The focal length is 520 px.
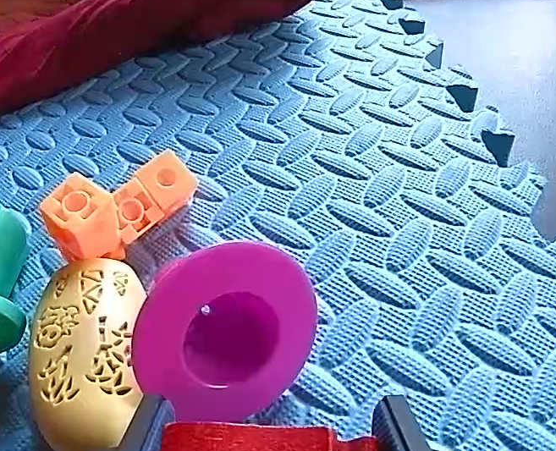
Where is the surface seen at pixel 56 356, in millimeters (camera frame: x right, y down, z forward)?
(-66, 38, 141)

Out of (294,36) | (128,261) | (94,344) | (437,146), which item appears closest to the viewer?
(94,344)

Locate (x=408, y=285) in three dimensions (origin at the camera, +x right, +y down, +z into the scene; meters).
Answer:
(0.047, 0.021, 0.184)

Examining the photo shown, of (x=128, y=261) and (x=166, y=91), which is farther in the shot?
(x=166, y=91)

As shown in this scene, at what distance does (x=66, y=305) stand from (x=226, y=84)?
0.179 meters

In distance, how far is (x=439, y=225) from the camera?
0.202 meters

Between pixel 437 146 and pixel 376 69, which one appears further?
pixel 376 69

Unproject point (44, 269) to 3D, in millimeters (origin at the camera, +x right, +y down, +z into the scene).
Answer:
(-101, 18, 209)

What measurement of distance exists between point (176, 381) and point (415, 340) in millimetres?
80

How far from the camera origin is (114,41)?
0.310 m

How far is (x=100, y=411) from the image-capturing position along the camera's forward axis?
0.132 m

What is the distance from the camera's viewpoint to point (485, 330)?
0.545ft

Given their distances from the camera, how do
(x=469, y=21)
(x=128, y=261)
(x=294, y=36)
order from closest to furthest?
(x=128, y=261), (x=294, y=36), (x=469, y=21)

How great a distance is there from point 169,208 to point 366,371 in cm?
10.0

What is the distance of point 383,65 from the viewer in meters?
0.292

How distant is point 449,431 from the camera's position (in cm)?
14.3

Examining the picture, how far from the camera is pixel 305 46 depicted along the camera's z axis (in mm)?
318

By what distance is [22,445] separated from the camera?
0.498 ft

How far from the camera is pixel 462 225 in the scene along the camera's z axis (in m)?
0.201

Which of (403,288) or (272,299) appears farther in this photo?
(403,288)

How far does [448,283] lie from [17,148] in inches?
9.67

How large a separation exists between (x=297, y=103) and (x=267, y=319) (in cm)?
15.2

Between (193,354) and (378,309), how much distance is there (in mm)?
69
